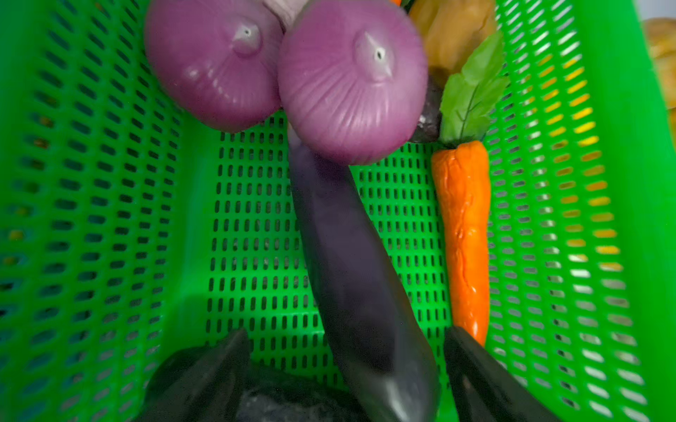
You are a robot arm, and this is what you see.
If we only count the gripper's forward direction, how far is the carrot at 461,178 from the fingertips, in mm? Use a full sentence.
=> Along the gripper's pointing direction, the carrot at 461,178 lies ahead of the fingertips by 78 millimeters.
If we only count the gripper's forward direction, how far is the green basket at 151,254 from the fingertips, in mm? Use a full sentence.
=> Along the gripper's pointing direction, the green basket lies ahead of the fingertips by 45 millimeters.
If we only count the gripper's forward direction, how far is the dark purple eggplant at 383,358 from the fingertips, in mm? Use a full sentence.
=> Along the gripper's pointing direction, the dark purple eggplant at 383,358 lies ahead of the fingertips by 7 millimeters.
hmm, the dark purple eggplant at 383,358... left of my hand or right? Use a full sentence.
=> To reach the dark purple eggplant at 383,358, the hand has to go right.
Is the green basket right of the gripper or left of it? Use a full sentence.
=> Compared with the jaws, the green basket is off to the left.
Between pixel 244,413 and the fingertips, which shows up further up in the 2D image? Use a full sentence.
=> In the 2D image, the fingertips appear further up.
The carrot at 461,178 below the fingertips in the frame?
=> No.
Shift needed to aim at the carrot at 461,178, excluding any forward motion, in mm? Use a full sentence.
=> In the wrist camera view, aligning the jaws with the carrot at 461,178 takes a move of 76 millimeters right and 37 millimeters up.
